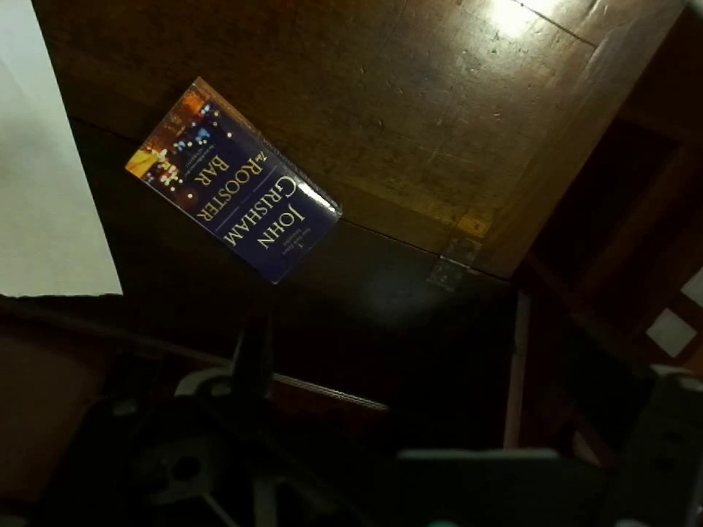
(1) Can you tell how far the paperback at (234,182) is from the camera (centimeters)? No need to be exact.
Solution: 52 cm.
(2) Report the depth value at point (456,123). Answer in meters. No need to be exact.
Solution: 0.56 m.
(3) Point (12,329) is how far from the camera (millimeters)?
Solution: 568 mm.
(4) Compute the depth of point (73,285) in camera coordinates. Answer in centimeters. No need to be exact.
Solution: 57 cm.
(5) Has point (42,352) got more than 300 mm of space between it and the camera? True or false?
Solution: True.
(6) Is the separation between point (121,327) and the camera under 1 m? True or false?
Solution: True.
